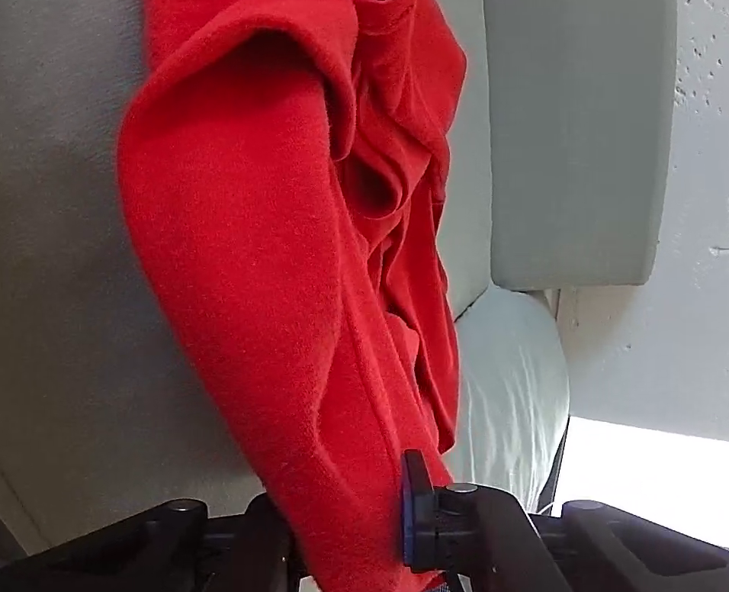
* **camera distance the surface at (377,156) minus the surface at (172,470) (meters):** 0.043
* **depth reading for the surface at (709,35) (meters):** 0.645
* **distance between the surface at (172,470) and the surface at (362,535) (meters):** 0.109
* **proximity winner the surface at (592,400) vs the surface at (471,263):** surface at (471,263)
* **straight-line distance the surface at (377,156) to the surface at (274,291) (meters):** 0.139
* **the surface at (362,535) depth (from camera) (meters):** 0.103
* **distance camera to the surface at (274,291) (meters):** 0.106
